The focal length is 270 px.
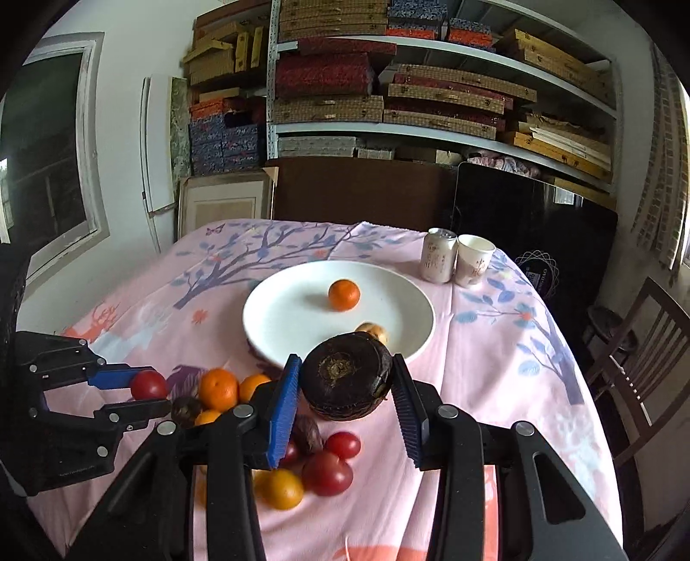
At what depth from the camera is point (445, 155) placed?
1080 millimetres

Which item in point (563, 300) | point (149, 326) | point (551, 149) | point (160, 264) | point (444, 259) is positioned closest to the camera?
point (149, 326)

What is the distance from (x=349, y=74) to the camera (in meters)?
0.836

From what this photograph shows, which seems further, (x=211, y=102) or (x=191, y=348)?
(x=211, y=102)

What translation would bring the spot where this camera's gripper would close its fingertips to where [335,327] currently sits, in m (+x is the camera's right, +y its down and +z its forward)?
(-0.016, 0.008, 0.227)

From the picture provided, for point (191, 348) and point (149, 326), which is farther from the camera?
point (149, 326)

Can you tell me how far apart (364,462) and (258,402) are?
0.172m

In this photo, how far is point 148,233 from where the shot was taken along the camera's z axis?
1.180 meters

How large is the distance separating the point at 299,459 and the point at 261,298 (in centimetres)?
23.7

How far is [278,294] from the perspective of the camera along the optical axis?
399mm

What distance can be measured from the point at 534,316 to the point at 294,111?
125.7 cm

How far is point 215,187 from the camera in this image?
1.238 meters

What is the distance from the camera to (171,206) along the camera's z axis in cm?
129.2

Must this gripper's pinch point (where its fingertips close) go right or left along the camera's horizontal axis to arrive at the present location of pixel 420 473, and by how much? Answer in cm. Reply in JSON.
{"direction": "right", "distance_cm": 6.4}

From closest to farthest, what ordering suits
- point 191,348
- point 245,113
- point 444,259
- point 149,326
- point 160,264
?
point 191,348 < point 149,326 < point 444,259 < point 160,264 < point 245,113

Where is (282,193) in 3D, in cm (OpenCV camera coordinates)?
(-32.5, -50.8, 124.1)

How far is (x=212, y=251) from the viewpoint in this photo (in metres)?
0.561

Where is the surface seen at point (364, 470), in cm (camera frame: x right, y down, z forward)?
(1.6, 15.6, 19.8)

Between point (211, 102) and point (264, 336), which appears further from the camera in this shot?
point (211, 102)

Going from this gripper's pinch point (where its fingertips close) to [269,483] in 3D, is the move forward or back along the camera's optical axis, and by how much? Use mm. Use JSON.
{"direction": "forward", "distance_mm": 31}

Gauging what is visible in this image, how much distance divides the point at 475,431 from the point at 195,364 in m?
0.329

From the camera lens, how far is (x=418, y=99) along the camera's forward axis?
0.927m

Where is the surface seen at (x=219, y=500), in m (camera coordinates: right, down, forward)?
(-0.029, 0.047, 0.041)

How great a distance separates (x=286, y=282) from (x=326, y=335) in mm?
126

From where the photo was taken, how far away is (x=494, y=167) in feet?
2.986

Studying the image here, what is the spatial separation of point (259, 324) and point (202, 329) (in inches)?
3.85

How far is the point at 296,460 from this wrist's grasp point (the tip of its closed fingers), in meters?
0.133
